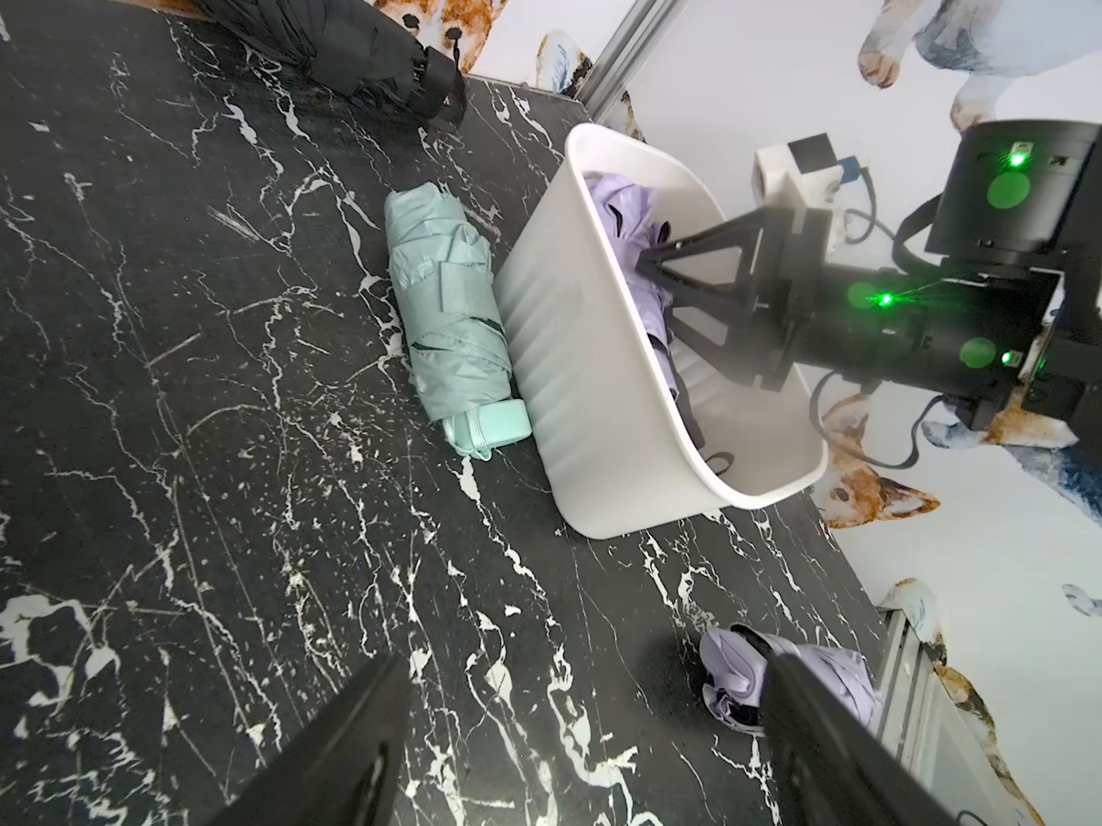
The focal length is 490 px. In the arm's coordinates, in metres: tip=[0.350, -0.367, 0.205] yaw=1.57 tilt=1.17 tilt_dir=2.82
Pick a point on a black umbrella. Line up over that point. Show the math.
Black umbrella: at (296, 17)
Where the gripper would land: (338, 724)
Offset right in the image ≈ -0.137 m
Offset up in the image ≈ 0.353 m
Image right, in the arm's axes = (cos(yaw), sin(yaw)) = (cos(1.57), sin(1.57)) = (0.001, 1.000)
Image up, in the arm's axes = (-sin(yaw), cos(yaw)) = (-1.000, 0.001)
Move = offset right × image right + offset up × image up = -0.137 × (0.001, 1.000) + 0.353 × (-1.000, 0.001) = (-0.353, -0.137) m
Target = tip + move = (0.350, -0.367) + (-0.353, -0.137) = (-0.003, -0.504) m
Length of the move = √((-0.353)² + (-0.137)²) = 0.379 m
Lined up to begin with (within 0.02 m)? 0.379 ≥ 0.02, so no
